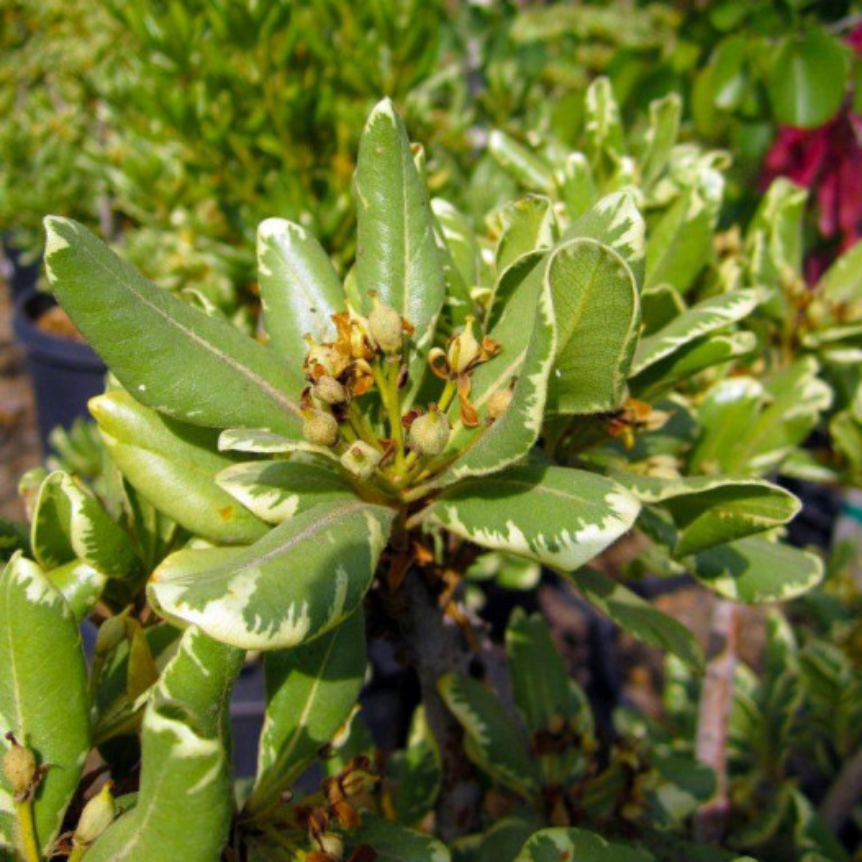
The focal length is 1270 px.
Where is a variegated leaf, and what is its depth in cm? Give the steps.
Pixel: (395, 226)
Endpoints: (379, 102), (418, 351)
Size in the image = √((418 − 379)² + (351 − 102)²) = 252 px
Real size ≈ 5.9 cm
Distance = focal length × real size ÷ size in the image = 1270 × 5.9 ÷ 252 = 29.7 cm
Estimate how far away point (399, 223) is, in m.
0.296
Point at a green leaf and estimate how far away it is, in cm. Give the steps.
Pixel: (166, 341)
Endpoints: (48, 253), (297, 433)
Size in the image = √((297 − 48)² + (433 − 253)²) = 307 px
Real size ≈ 6.6 cm
Distance = focal length × real size ÷ size in the image = 1270 × 6.6 ÷ 307 = 27.3 cm
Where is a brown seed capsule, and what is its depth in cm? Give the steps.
Pixel: (95, 816)
Endpoints: (79, 844), (110, 782)
Size in the image = √((110 − 79)² + (844 − 782)²) = 69 px
Real size ≈ 1.4 cm
Distance = focal length × real size ÷ size in the image = 1270 × 1.4 ÷ 69 = 25.8 cm
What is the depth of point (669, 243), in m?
0.359
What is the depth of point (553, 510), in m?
0.267
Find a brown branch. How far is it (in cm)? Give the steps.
Pixel: (430, 667)
Endpoints: (417, 572), (466, 831)
Size in the image = √((466 − 417)² + (831 − 572)²) = 264 px
Real size ≈ 7.2 cm
Distance = focal length × real size ÷ size in the image = 1270 × 7.2 ÷ 264 = 34.6 cm
